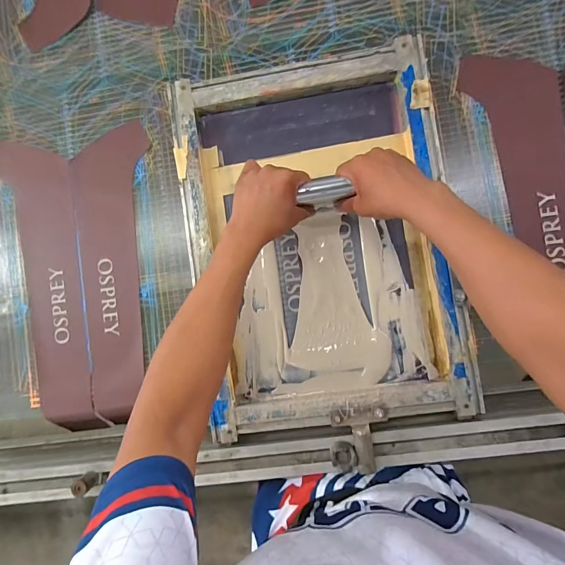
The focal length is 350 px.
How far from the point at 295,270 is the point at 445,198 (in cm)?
24.7

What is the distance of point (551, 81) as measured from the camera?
511mm

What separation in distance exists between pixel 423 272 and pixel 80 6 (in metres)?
0.702

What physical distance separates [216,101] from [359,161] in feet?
0.891

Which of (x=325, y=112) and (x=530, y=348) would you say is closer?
(x=530, y=348)

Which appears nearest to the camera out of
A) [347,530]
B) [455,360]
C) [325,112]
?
[347,530]

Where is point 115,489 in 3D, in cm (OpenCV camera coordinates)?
(-11.9, 14.8, 24.7)

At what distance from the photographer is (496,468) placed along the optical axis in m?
1.305

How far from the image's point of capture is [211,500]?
1.193 meters

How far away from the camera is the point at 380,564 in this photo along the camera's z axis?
0.246 m

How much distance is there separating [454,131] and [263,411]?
1.667ft

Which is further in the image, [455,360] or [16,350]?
[16,350]

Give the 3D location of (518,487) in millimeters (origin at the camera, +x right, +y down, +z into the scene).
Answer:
(866, 751, 1266)

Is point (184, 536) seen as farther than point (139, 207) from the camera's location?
No

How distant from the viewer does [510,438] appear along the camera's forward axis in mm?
489

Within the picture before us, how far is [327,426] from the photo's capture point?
49.2 cm

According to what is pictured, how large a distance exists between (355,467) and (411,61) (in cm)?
58.8

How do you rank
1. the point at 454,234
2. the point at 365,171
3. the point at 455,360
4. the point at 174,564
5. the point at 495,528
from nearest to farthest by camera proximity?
the point at 174,564 → the point at 495,528 → the point at 454,234 → the point at 365,171 → the point at 455,360

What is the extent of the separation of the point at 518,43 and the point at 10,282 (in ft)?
2.911

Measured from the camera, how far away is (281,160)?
0.526 m

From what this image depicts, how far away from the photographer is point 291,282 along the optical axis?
0.534 metres

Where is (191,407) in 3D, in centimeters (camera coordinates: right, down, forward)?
(-8.3, 11.4, 31.4)

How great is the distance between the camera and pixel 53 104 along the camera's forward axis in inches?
22.37
